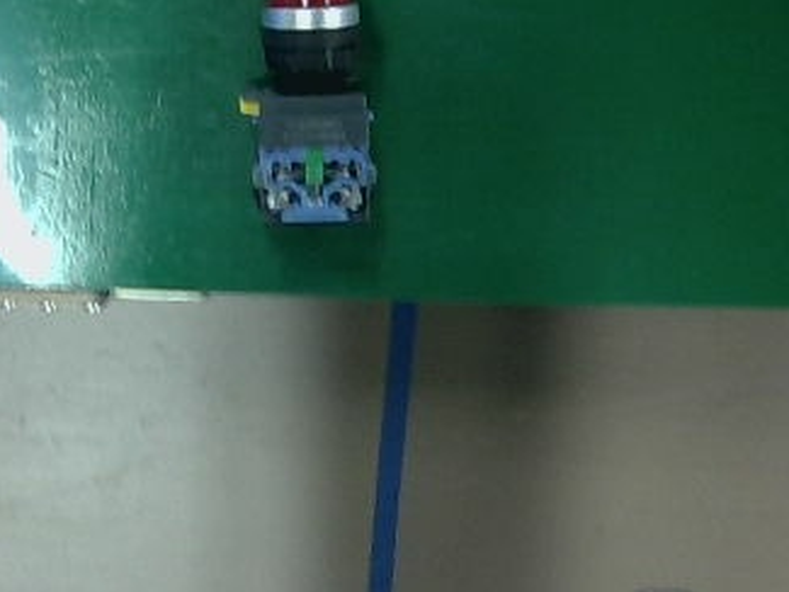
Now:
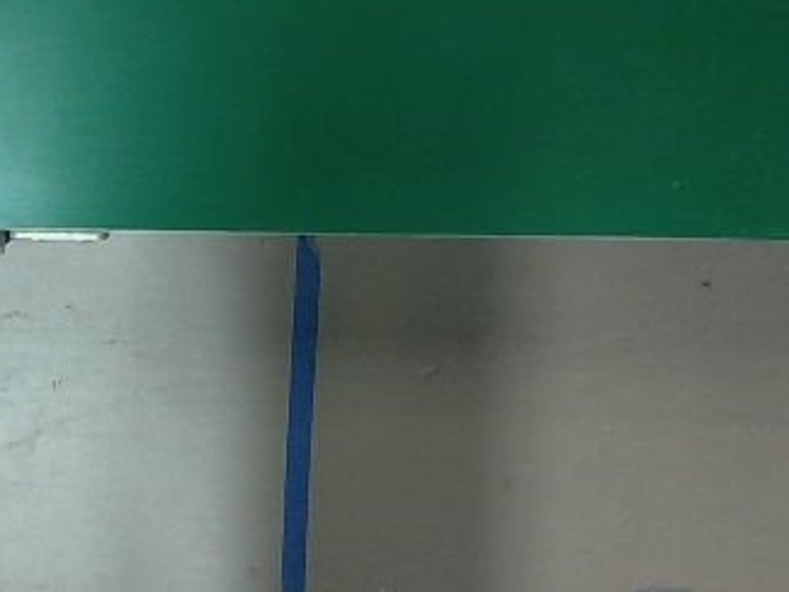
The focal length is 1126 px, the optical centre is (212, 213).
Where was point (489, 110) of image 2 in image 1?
[603, 179]
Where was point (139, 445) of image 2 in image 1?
[225, 485]
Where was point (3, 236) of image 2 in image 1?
[103, 295]
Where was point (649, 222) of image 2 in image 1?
[765, 295]
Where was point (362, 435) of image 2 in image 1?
[451, 481]
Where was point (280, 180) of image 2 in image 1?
[385, 246]
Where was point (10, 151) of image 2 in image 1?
[112, 212]
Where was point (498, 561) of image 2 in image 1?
out of view
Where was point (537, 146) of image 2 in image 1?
[652, 216]
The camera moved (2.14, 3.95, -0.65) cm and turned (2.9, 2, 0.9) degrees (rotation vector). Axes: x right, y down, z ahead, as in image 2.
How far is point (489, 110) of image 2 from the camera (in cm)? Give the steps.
In image 1: (603, 179)
Lens distortion: small
With the camera's turn undone = (603, 179) rotated by (-2.9, -2, -0.9) degrees = (559, 230)
Shift in y = 230 - 110 = 120 px
Pixels from centre = 230 - 213 = 17 px
Depth = (focal length * move down - pixels from centre * move ahead) / shift = (1126 * 3.95 - 17 * (-0.65)) / 120 = (4447.7 - (-11.05)) / 120 = 4458.75 / 120 = 37.2 cm
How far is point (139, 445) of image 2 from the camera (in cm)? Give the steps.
In image 1: (225, 485)
Lens distortion: small
With the camera's turn undone = (225, 485) rotated by (-2.9, -2, -0.9) degrees = (190, 546)
Shift in y = 546 - 445 = 101 px
Pixels from centre = 546 - 213 = 333 px
Depth = (focal length * move down - pixels from centre * move ahead) / shift = (1126 * 3.95 - 333 * (-0.65)) / 101 = (4447.7 - (-216.45)) / 101 = 4664.15 / 101 = 46.2 cm
